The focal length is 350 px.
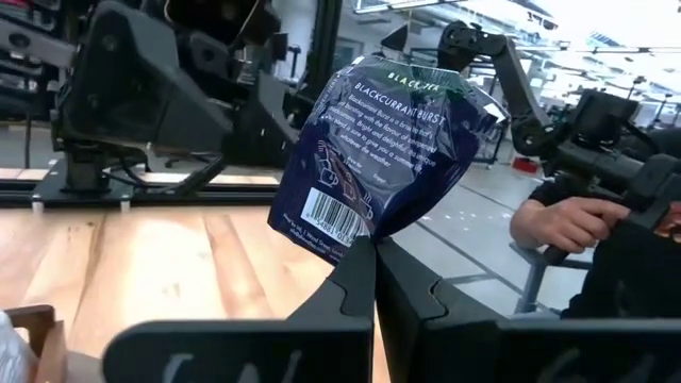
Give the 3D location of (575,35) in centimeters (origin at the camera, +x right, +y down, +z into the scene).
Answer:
(309.6, -212.4, 455.1)

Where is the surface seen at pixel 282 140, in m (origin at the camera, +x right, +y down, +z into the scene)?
(-0.029, -0.025, 0.163)

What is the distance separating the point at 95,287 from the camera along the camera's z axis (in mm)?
364

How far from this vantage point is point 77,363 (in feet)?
0.905

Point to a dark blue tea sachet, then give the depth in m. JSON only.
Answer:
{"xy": [379, 144], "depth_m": 0.106}

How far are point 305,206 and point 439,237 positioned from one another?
3.016m

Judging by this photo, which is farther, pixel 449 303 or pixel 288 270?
pixel 288 270

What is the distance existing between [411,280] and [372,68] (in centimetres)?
7.3

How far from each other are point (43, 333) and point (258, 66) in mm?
243

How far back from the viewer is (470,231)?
3282mm

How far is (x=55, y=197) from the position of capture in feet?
1.624

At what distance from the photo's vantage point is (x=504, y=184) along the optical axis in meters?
5.097

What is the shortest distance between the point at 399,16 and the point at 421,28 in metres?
0.353

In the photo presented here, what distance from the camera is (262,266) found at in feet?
1.524

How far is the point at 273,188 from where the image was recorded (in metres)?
0.714

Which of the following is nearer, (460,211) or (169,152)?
(169,152)

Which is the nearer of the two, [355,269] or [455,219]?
[355,269]

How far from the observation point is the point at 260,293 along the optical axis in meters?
0.410
